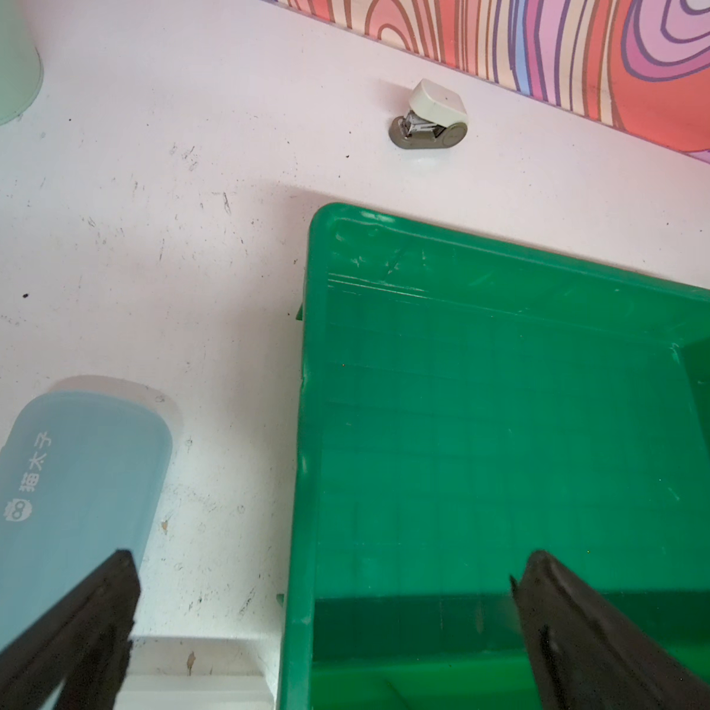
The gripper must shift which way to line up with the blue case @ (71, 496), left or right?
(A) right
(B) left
B

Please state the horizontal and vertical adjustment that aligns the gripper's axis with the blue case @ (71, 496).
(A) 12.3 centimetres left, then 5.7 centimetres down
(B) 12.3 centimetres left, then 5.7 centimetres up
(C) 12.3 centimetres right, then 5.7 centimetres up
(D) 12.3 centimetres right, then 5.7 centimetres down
A

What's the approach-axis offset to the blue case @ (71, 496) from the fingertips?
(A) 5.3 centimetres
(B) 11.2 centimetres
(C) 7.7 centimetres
C

